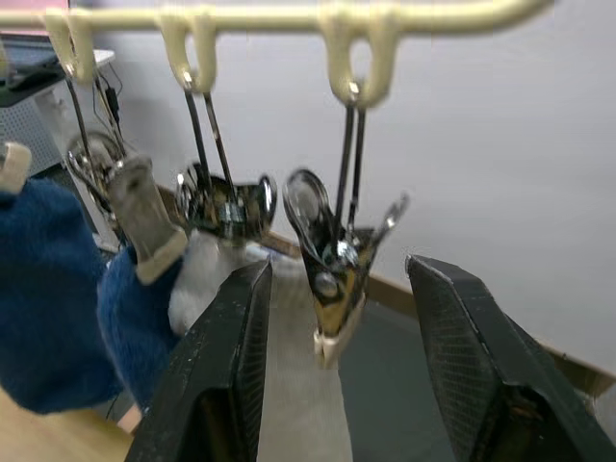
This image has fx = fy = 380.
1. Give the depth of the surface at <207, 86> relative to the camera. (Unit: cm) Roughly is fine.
11 centimetres or so.
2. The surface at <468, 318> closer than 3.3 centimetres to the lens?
no
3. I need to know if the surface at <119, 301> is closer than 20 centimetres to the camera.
yes
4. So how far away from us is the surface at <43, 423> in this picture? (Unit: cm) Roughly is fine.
27 centimetres, roughly.
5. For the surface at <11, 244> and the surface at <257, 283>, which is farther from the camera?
The surface at <11, 244> lies farther out.
